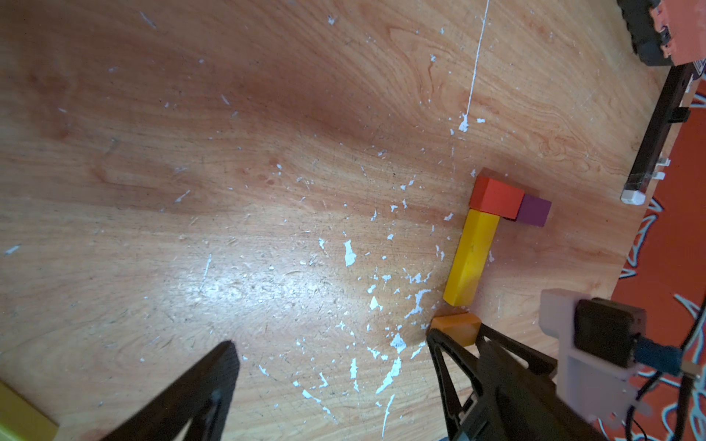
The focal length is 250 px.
Check whether the distance from the camera to the surface at (463, 119) is below 12 cm.

no

Point to the table.

(237, 283)

Looking at this photo, what's the depth of the surface at (578, 107)? Tell me briefly.

Somewhere near 28.2 cm.

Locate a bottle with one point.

I don't see any bottle in this image.

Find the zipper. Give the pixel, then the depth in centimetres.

I can't tell, because I don't see any zipper.

